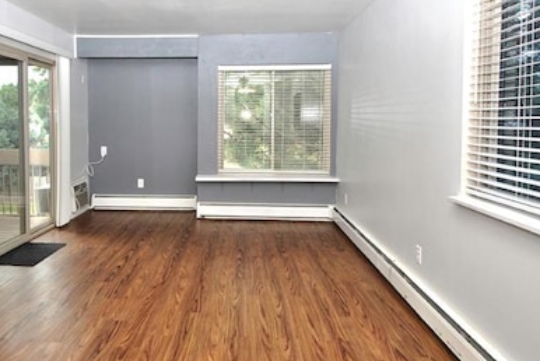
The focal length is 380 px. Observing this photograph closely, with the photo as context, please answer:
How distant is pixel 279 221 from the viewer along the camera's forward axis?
5.15 m

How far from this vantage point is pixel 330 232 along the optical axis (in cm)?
474

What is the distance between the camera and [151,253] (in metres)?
3.77

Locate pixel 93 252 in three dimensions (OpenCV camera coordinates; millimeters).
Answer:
(-1790, 718, 3729)

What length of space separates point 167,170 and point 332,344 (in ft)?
12.4

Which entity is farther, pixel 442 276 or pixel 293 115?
pixel 293 115

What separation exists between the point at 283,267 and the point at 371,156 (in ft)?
4.46

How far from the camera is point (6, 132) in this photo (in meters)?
3.47

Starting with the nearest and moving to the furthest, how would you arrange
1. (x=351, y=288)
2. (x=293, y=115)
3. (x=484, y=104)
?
(x=484, y=104) < (x=351, y=288) < (x=293, y=115)

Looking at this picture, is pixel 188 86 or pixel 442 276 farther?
pixel 188 86

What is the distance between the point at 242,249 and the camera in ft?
13.2

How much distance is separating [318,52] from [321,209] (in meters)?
2.06

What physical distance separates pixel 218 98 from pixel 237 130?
1.63 ft

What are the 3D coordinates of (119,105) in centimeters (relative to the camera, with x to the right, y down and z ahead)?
(-223, -111, 531)

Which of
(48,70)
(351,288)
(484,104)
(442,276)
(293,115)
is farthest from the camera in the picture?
(293,115)

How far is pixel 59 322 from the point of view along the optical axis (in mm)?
2422

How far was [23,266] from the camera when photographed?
330cm

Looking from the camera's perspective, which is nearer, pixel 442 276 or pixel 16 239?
pixel 442 276

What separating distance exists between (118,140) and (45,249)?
82.1 inches

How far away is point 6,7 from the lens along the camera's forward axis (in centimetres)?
319

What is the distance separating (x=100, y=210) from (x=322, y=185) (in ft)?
10.6

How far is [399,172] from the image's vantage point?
10.4 feet

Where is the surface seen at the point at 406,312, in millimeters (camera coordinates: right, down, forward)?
(903, 880, 2865)
